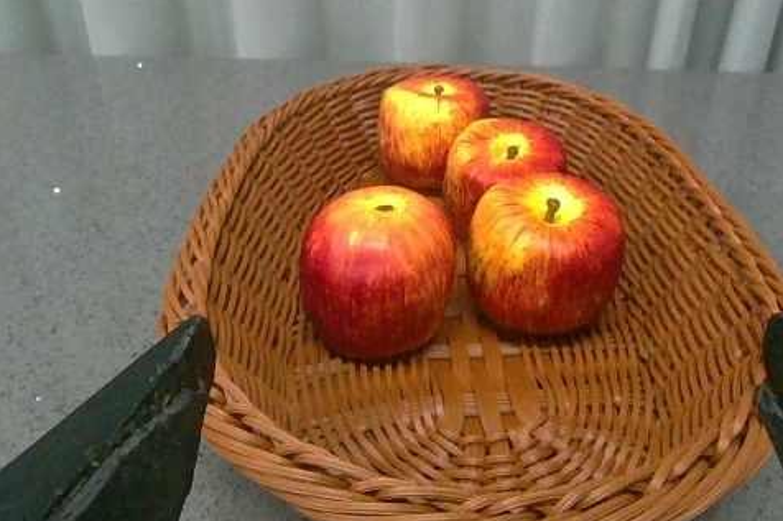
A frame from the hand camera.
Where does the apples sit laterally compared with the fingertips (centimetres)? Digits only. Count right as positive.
-2.3
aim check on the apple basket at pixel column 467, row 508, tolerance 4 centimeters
No
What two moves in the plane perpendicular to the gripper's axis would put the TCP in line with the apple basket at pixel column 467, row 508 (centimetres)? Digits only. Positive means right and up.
(0.4, -8.4)
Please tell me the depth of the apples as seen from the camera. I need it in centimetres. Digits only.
25.5
